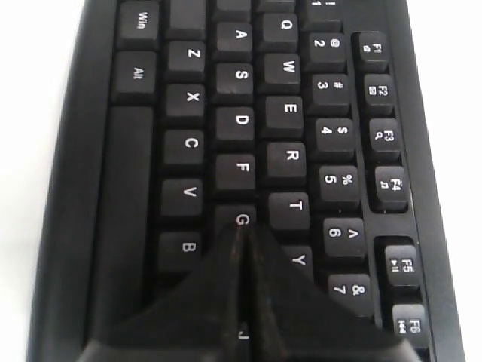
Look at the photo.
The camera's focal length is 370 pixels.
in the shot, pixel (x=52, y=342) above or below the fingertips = below
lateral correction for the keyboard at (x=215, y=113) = 0.4 inches to the left
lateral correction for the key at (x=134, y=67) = left
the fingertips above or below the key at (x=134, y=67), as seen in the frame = below
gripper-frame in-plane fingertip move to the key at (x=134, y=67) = 1.7 inches to the left, 2.3 inches up
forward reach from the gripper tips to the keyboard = 1.5 inches
